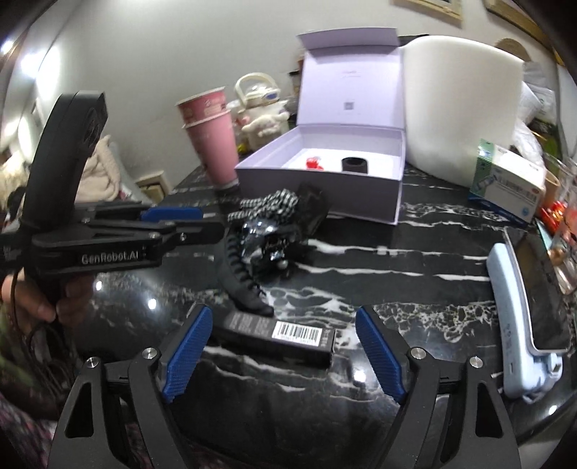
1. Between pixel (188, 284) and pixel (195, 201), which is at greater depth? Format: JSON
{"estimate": "pixel (195, 201)"}
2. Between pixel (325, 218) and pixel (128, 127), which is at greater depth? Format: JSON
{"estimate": "pixel (128, 127)"}
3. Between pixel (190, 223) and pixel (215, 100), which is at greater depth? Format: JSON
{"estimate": "pixel (215, 100)"}
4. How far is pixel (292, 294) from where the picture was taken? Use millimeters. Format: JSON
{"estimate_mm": 197}
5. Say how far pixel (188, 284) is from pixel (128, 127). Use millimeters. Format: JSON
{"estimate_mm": 1050}
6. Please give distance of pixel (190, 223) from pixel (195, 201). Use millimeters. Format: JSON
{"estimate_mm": 250}
